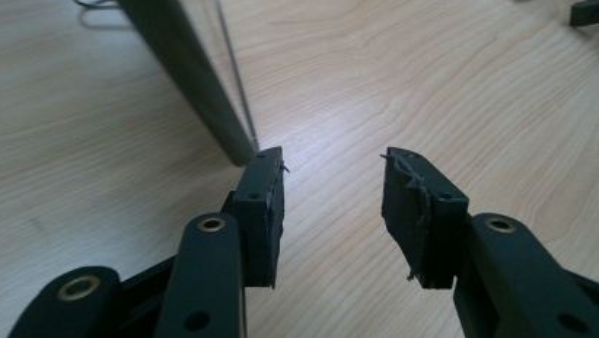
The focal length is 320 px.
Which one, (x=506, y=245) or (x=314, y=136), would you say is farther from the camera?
(x=314, y=136)

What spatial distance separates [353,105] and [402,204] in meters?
0.13

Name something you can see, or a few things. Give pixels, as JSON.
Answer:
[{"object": "thin wire stand", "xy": [232, 60]}]

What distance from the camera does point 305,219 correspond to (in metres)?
0.17

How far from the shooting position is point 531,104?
0.26 m

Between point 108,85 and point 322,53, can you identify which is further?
point 322,53

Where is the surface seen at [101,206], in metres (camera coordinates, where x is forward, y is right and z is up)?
(0.149, -0.093, -0.018)

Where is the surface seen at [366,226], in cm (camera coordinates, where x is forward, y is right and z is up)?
(17.8, 3.8, -3.2)

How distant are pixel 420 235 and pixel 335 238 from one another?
9.3 cm

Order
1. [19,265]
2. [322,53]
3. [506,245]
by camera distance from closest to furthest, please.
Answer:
1. [506,245]
2. [19,265]
3. [322,53]

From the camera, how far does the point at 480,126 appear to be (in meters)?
0.23

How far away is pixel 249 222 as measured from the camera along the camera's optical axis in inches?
3.06

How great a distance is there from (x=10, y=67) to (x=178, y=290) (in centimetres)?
18.8

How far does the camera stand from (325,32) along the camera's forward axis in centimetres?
23.7

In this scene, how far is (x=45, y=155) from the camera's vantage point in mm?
153

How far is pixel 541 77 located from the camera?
279 millimetres

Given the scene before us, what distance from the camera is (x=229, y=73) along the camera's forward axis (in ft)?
0.66

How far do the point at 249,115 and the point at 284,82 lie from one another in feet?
0.12
